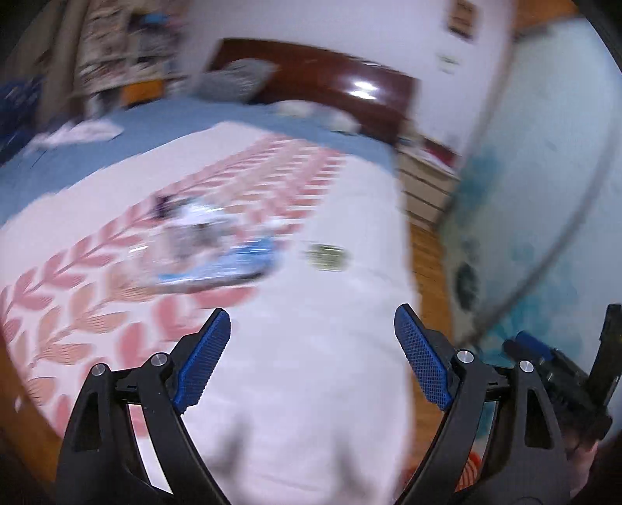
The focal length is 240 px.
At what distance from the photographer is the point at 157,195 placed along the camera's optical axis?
1.393 ft

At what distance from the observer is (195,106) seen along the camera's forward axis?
113.7 cm

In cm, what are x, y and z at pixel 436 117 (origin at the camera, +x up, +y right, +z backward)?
(106.4, 99.4, -148.2)

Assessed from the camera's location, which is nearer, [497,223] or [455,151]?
[497,223]

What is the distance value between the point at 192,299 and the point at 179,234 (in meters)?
0.135

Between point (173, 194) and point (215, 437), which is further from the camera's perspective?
point (173, 194)

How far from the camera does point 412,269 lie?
52.03 inches

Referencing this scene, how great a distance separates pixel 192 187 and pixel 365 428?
54.9 centimetres

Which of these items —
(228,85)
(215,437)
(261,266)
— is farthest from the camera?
(228,85)

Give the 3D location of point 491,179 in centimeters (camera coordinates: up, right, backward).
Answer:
(44.6, 111.2, -111.4)

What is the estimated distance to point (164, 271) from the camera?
295 mm

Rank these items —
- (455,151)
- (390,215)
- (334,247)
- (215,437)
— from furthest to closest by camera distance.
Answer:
1. (455,151)
2. (390,215)
3. (334,247)
4. (215,437)

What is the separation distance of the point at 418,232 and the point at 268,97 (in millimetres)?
1542

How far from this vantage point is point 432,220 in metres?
1.658

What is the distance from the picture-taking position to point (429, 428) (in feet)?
2.155

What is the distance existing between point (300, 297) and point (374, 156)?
101.1 centimetres

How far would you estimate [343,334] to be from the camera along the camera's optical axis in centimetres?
29.2

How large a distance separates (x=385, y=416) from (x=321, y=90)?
1863 mm

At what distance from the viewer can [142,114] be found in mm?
881

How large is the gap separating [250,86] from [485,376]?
184.6cm

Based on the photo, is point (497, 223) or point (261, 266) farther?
point (497, 223)

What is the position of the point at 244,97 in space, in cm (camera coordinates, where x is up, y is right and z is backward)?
(108.8, -46.8, -137.6)

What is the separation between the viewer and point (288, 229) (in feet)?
1.498
